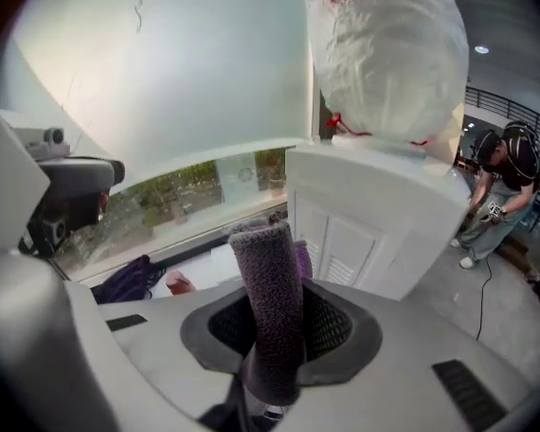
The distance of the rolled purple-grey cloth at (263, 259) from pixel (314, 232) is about 22.1 centimeters.
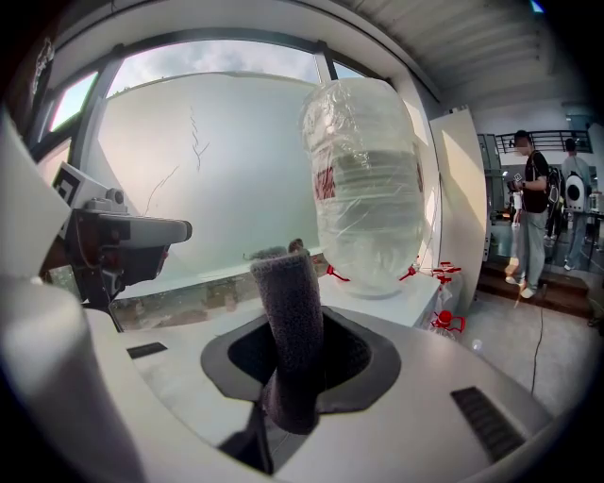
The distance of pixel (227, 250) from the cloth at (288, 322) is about 72.6 centimeters.
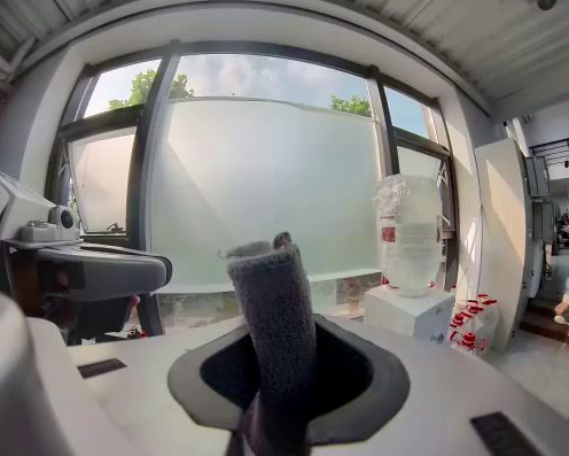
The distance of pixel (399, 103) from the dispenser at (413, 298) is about 183.1 centimeters.
